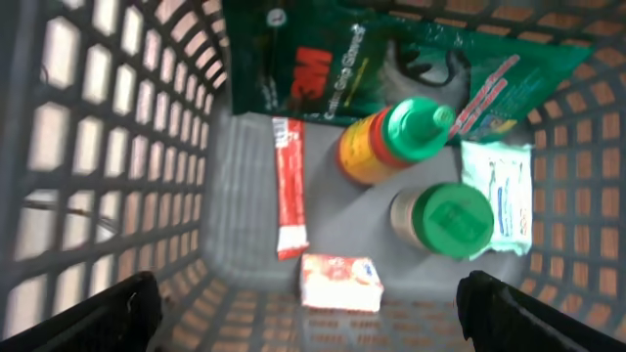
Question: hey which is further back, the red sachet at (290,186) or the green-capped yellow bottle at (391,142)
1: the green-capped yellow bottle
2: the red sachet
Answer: 2

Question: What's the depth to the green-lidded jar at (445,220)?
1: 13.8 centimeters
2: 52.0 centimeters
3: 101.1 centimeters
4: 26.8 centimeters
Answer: 4

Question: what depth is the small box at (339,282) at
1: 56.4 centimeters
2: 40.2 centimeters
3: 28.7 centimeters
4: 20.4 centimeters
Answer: 3

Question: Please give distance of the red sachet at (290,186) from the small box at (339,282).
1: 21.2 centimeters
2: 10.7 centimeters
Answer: 2

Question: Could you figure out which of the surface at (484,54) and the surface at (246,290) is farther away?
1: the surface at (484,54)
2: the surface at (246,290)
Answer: 2

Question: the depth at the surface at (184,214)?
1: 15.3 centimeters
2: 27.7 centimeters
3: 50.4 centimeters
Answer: 2

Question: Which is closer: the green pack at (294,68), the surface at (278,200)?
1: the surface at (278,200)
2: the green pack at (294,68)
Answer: 2

